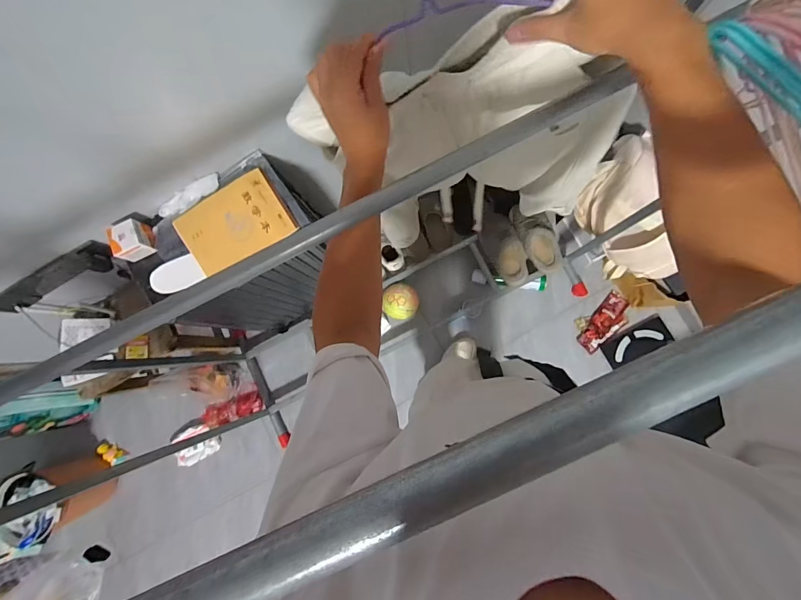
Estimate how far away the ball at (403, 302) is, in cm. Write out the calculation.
Endpoints: (401, 282), (401, 321)
Real size ≈ 15.5 cm
Size in pixels = 321 - 282 = 39 px
Focal length ≈ 380 px
Depth = focal length · real size / size in pixels = 380 · 15.5 / 39 = 151.0 cm
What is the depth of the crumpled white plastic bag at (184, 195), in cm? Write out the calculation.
Endpoints: (159, 216), (218, 176)
Real size ≈ 18.1 cm
Size in pixels = √((218 - 159)² + (216 - 176)²) = 71 px
Depth = focal length · real size / size in pixels = 380 · 18.1 / 71 = 96.9 cm
